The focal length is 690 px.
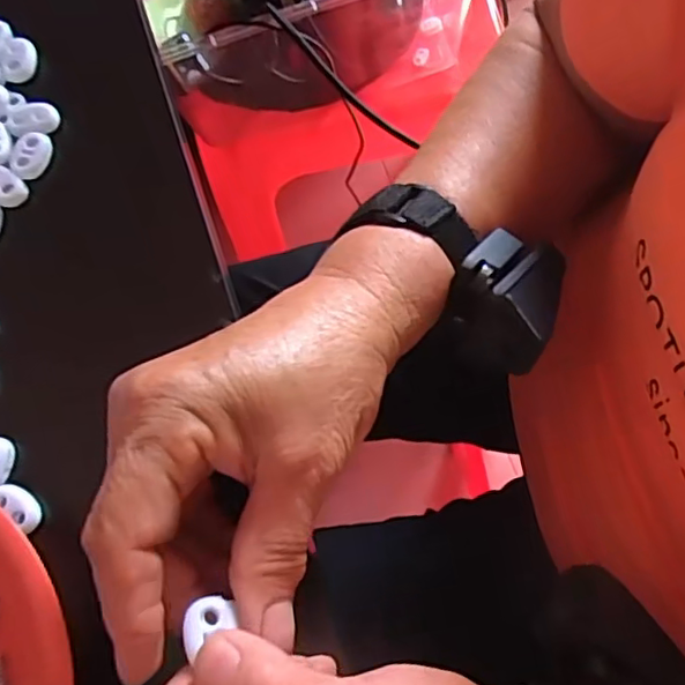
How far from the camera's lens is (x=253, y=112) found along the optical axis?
0.65 meters

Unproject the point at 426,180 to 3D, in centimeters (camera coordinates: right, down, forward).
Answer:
(3.6, -6.8, 29.1)

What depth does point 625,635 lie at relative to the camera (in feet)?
0.71

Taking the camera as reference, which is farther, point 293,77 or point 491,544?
point 293,77

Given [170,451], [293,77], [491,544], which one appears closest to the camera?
[170,451]

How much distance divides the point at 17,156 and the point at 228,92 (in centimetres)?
33.4

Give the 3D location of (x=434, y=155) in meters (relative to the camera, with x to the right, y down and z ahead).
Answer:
(0.041, -0.081, 0.300)

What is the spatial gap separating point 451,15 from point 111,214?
36.9cm

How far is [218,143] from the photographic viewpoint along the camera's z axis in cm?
66.1

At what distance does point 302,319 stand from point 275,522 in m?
0.07

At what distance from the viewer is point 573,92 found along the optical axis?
31.1 centimetres

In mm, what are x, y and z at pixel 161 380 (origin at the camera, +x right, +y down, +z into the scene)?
(-52, 11, 205)

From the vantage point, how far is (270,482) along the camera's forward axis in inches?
8.28

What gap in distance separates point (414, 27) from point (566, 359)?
0.47 m

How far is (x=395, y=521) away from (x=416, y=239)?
0.28 meters

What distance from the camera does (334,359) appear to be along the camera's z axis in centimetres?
22.3

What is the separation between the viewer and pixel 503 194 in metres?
0.29

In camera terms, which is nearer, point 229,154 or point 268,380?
point 268,380

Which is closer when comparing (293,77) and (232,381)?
(232,381)

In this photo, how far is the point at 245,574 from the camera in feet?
0.69

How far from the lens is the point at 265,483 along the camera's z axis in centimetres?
21.1

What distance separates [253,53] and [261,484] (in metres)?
0.49

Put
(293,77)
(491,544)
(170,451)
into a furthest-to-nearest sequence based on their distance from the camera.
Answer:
(293,77)
(491,544)
(170,451)
